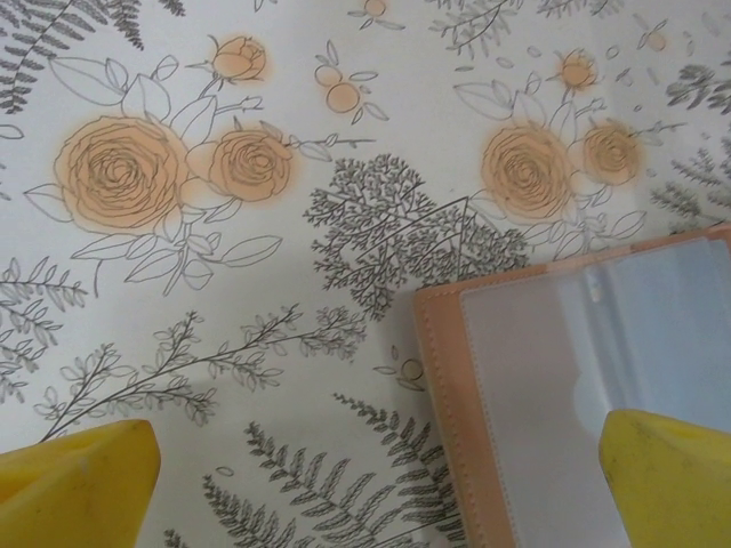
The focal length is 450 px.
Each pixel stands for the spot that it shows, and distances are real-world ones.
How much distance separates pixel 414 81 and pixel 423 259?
70 millimetres

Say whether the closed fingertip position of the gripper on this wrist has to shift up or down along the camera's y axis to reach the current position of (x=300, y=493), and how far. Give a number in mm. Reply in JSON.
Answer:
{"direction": "down", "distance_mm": 35}

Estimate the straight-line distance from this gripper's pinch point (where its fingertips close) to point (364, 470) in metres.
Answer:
0.061

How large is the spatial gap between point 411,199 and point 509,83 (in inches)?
2.67

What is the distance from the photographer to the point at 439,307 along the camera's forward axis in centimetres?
15.5

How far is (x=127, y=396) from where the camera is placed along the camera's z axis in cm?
13.5

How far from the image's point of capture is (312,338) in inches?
5.88

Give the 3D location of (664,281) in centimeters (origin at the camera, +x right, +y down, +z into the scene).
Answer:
(11.9, 0.3, 17.9)

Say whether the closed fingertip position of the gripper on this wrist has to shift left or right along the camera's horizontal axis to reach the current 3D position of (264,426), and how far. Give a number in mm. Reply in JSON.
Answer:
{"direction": "left", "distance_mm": 35}

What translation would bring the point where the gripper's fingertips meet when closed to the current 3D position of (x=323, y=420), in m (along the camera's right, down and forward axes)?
(-0.017, 0.014, 0.052)

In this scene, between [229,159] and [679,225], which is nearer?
[229,159]

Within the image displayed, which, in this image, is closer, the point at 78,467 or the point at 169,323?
the point at 78,467

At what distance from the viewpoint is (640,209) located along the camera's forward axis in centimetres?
18.5

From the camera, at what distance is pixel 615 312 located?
174 mm

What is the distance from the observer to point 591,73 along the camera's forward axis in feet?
0.627

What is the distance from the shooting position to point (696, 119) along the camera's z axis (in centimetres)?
20.0

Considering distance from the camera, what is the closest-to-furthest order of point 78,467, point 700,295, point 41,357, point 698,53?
point 78,467 < point 41,357 < point 700,295 < point 698,53

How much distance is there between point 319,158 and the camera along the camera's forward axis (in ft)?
0.523

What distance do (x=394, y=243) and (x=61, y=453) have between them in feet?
0.371

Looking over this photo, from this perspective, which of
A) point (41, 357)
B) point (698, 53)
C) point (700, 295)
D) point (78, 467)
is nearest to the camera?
point (78, 467)

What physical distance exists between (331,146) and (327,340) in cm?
7.0

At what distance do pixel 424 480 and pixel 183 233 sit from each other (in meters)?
0.115

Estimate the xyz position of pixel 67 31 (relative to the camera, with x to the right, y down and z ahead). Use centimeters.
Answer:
(-10.1, -8.2, 14.8)

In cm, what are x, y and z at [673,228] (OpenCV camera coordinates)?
(12.9, -2.0, 18.8)

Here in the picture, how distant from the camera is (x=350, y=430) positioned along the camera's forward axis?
14.7cm

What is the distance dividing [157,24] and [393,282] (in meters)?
0.123

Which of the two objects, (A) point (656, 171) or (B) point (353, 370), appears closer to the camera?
(B) point (353, 370)
